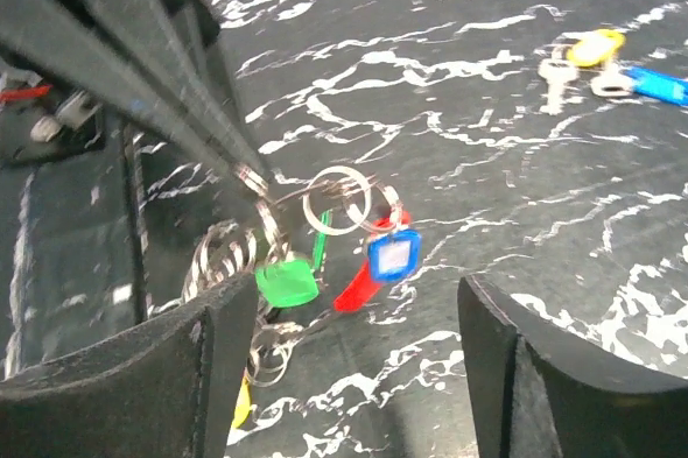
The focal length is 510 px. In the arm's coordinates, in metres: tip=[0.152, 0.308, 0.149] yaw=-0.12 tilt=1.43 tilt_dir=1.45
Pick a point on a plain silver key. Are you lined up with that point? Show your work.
Plain silver key: at (556, 69)
Where the gripper would land, going straight down: (375, 394)
Error right in the picture ≈ 0.136 m
Error up in the picture ≈ 0.227 m
Picture right, in the arm's axes = (cos(yaw), sin(yaw)) = (cos(-0.12), sin(-0.12)) = (0.993, -0.120)
Picture up, in the arm's axes = (-sin(yaw), cos(yaw)) = (0.120, 0.993)
Move = error right × picture right + error up × picture up = 0.136 × (0.993, -0.120) + 0.227 × (0.120, 0.993) = (0.162, 0.209) m
Target = tip + move = (0.152, 0.308) + (0.162, 0.209) = (0.314, 0.517) m
Length of the move = √(0.162² + 0.209²) = 0.264 m
Lined up (within 0.02 m)? 0.264 ≥ 0.02, so no
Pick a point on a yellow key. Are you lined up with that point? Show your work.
Yellow key: at (597, 46)
Where the gripper would land, going straight down: (375, 394)
Error right in the picture ≈ 0.170 m
Error up in the picture ≈ 0.245 m
Picture right, in the arm's axes = (cos(yaw), sin(yaw)) = (cos(-0.12), sin(-0.12)) = (0.993, -0.120)
Picture up, in the arm's axes = (-sin(yaw), cos(yaw)) = (0.120, 0.993)
Move = error right × picture right + error up × picture up = 0.170 × (0.993, -0.120) + 0.245 × (0.120, 0.993) = (0.198, 0.223) m
Target = tip + move = (0.152, 0.308) + (0.198, 0.223) = (0.350, 0.531) m
Length of the move = √(0.198² + 0.223²) = 0.298 m
Lined up (within 0.02 m)? 0.298 ≥ 0.02, so no
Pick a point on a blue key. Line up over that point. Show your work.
Blue key: at (657, 84)
Where the gripper would land, going straight down: (375, 394)
Error right in the picture ≈ 0.203 m
Error up in the picture ≈ 0.206 m
Picture right, in the arm's axes = (cos(yaw), sin(yaw)) = (cos(-0.12), sin(-0.12)) = (0.993, -0.120)
Picture up, in the arm's axes = (-sin(yaw), cos(yaw)) = (0.120, 0.993)
Move = error right × picture right + error up × picture up = 0.203 × (0.993, -0.120) + 0.206 × (0.120, 0.993) = (0.226, 0.180) m
Target = tip + move = (0.152, 0.308) + (0.226, 0.180) = (0.378, 0.488) m
Length of the move = √(0.226² + 0.180²) = 0.289 m
Lined up before the move (within 0.02 m)? 0.289 ≥ 0.02, so no
